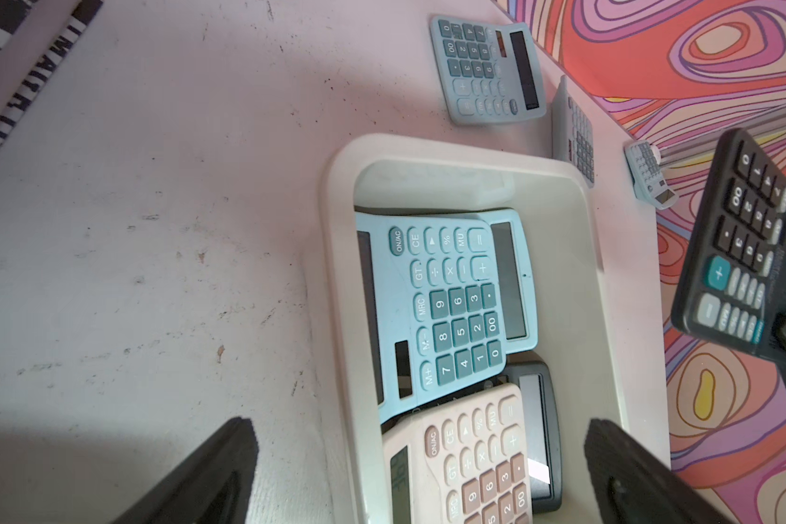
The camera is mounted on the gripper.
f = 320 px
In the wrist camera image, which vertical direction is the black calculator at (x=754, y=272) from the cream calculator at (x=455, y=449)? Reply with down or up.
up
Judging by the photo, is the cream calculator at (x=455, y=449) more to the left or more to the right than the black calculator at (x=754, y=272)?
left
